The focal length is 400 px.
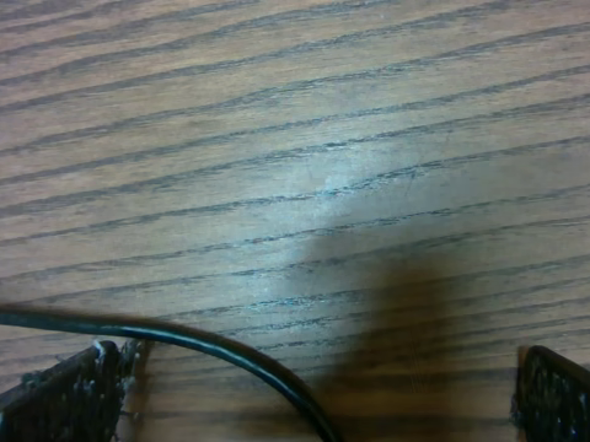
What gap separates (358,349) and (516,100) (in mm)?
77

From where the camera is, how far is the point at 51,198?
117 millimetres

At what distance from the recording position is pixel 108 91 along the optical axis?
118 mm

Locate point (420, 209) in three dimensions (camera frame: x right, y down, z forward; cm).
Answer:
(3.3, -0.3, 10.1)

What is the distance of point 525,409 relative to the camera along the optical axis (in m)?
0.088

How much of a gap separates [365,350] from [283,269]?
0.030 m

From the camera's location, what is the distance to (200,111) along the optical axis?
0.113 metres

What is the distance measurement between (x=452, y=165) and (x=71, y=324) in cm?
11.0

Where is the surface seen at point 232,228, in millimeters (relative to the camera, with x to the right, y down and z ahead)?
(-16, 2, 108)

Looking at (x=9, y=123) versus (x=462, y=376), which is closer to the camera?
(x=462, y=376)

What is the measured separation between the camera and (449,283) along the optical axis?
0.099 m

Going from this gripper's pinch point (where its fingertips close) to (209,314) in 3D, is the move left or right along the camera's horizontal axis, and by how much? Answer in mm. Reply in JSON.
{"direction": "left", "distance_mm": 30}

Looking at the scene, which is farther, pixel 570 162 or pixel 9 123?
pixel 9 123

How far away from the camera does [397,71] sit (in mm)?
105

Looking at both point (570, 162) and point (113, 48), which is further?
point (113, 48)

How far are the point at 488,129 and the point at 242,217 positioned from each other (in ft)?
0.227

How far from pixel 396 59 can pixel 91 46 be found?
0.088 metres

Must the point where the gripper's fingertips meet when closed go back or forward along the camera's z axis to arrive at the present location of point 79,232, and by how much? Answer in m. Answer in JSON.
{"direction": "forward", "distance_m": 0.020}

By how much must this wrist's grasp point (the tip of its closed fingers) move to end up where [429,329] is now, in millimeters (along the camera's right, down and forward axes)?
(26, -7, 4)

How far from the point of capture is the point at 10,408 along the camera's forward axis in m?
0.067

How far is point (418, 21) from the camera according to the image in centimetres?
10.6

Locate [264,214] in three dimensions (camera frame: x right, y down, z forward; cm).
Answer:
(-0.8, -0.2, 10.8)

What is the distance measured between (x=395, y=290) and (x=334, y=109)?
0.051 m

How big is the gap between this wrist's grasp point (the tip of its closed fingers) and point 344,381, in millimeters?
10

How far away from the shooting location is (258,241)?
0.351ft
